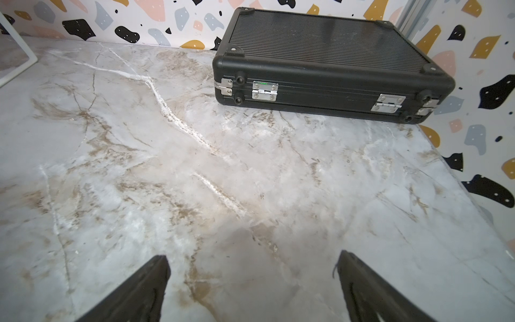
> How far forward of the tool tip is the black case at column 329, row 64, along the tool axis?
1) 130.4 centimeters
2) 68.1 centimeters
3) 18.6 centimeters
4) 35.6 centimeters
3
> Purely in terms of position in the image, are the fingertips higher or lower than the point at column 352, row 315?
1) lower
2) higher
2
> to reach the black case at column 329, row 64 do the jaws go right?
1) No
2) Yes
2
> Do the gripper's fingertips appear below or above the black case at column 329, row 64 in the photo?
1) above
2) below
2
